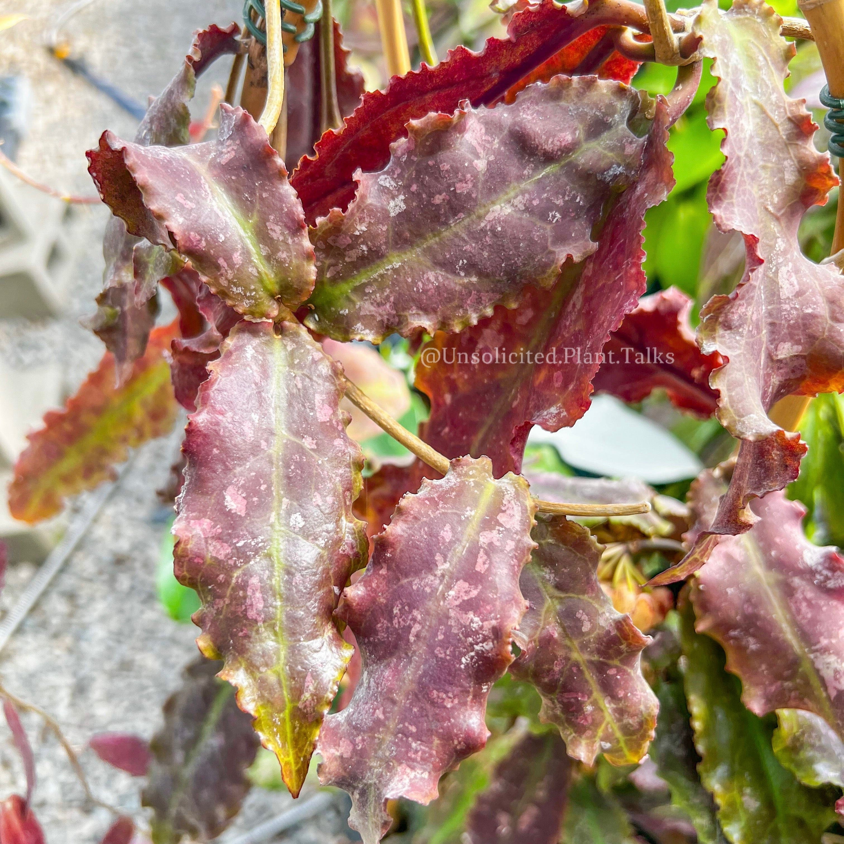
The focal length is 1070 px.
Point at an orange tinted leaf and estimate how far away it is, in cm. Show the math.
Pixel: (95, 431)
Edge pixels: (12, 514), (177, 335)
Span in the image = sqrt((177 - 12)^2 + (514 - 335)^2) = 243 px
Physical span ≈ 6.8 cm
Depth = focal length * physical span / span in the image = 1070 * 6.8 / 243 = 29.9 cm
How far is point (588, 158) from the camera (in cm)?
18.1
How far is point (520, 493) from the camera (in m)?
0.18
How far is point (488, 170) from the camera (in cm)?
17.9
